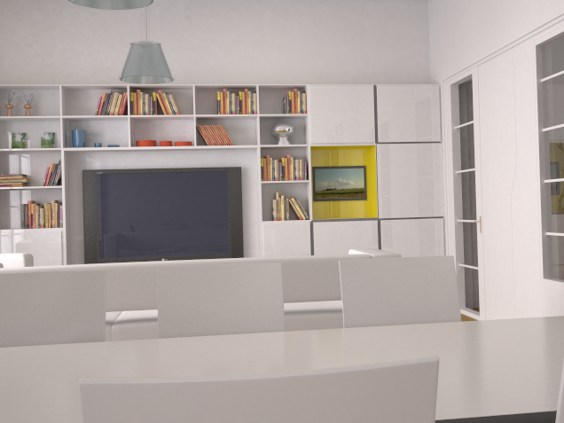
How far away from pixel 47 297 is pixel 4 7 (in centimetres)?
640

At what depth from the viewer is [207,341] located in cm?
253

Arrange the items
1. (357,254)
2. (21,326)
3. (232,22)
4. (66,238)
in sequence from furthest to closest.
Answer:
(232,22)
(66,238)
(357,254)
(21,326)

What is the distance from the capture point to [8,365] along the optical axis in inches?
89.2

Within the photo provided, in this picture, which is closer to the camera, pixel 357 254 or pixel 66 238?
pixel 357 254

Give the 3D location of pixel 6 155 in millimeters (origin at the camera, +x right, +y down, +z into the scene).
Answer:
(-2861, -586, 8455)

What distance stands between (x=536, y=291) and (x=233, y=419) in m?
5.58

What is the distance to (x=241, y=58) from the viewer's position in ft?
28.8

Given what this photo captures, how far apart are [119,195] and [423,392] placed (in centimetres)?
766

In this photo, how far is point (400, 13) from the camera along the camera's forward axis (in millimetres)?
8942

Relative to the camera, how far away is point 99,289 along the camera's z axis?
301 centimetres

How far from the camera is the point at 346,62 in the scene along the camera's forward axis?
888 centimetres

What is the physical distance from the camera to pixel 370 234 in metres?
8.51

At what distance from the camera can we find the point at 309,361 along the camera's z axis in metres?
2.13

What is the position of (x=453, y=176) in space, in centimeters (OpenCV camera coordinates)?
(182, -38, 821)

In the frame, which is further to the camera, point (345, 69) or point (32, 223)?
point (345, 69)

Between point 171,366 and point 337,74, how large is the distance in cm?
707

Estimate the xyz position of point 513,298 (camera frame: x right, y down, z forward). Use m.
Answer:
(2.00, 0.75, 6.68)

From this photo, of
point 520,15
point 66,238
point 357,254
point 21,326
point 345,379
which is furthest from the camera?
point 66,238

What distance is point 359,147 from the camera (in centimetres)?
880

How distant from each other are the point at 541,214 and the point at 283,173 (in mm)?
3199

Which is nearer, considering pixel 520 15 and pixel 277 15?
pixel 520 15

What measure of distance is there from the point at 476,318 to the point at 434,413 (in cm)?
679
